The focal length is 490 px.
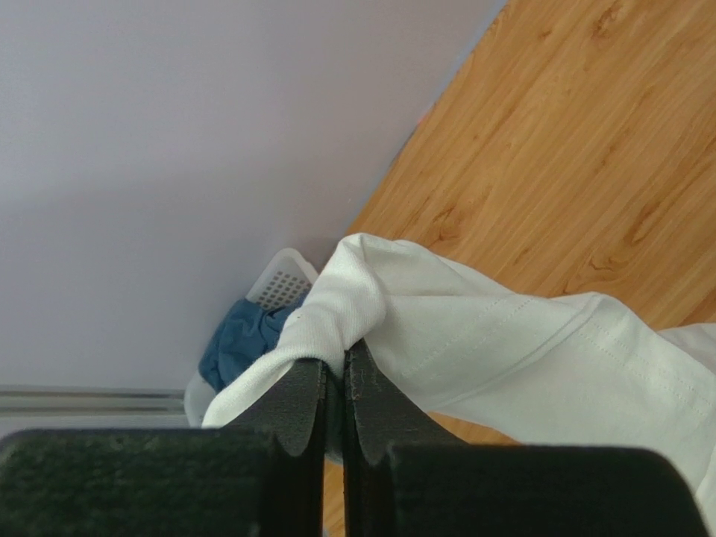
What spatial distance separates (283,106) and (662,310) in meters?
0.47

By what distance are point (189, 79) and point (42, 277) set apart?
293mm

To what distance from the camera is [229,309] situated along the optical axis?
0.76 m

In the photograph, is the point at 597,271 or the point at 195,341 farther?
the point at 195,341

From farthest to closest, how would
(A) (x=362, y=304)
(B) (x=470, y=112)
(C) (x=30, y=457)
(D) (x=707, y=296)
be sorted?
(B) (x=470, y=112) > (D) (x=707, y=296) > (A) (x=362, y=304) > (C) (x=30, y=457)

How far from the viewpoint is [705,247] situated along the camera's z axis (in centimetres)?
47.1

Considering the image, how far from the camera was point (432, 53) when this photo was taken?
2.201 feet

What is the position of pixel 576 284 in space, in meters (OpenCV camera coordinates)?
(0.240, 0.018, 0.540)

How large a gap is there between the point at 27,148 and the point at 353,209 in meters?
0.44

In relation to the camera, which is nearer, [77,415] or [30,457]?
[30,457]

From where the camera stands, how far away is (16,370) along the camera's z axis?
0.62 meters

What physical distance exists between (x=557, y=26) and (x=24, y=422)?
0.87 m

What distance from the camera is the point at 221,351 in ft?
2.44

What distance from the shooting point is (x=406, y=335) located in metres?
0.16

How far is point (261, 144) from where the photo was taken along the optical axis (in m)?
0.61

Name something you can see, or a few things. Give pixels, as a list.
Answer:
- white t-shirt [528,347]

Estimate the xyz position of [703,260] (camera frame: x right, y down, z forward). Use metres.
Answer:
(0.329, -0.007, 0.470)

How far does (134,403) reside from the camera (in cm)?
75.0
